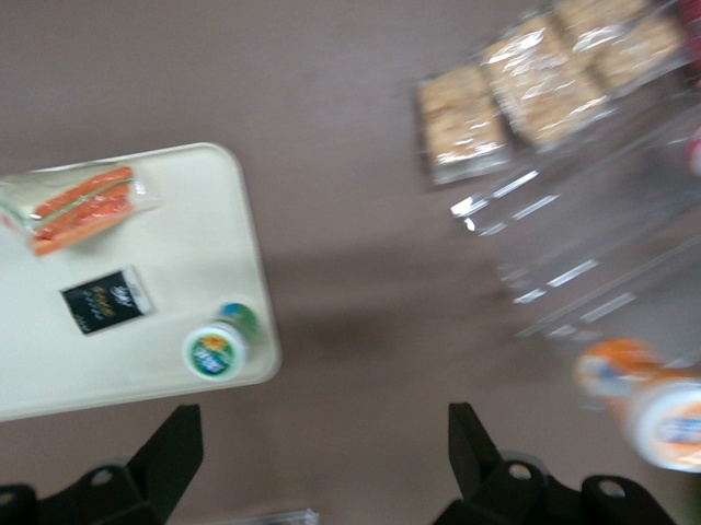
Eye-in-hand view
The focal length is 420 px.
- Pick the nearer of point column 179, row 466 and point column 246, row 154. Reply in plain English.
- Between point column 179, row 466 and point column 246, row 154, the one more in the foreground is point column 179, row 466.
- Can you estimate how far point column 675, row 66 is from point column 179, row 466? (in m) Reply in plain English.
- distance from point column 179, row 466 to point column 675, row 66 is roughly 0.472 metres
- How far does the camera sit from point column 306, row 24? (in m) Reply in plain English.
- Point column 306, row 24 lies at roughly 0.404 metres from the camera.
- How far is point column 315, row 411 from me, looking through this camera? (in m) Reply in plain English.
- Point column 315, row 411 has a depth from the camera of 0.497 metres.
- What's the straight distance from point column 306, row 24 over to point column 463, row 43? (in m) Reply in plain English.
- The Euclidean distance from point column 306, row 24 to point column 463, row 43 measures 0.154 metres.
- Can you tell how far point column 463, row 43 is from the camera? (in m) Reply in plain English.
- Point column 463, row 43 lies at roughly 0.408 metres from the camera.
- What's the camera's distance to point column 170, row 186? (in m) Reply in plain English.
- In camera coordinates, point column 170, row 186 has a depth of 0.436 metres.
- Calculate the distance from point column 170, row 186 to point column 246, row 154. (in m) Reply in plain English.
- Point column 246, row 154 lies at a distance from point column 170, row 186 of about 0.087 metres.
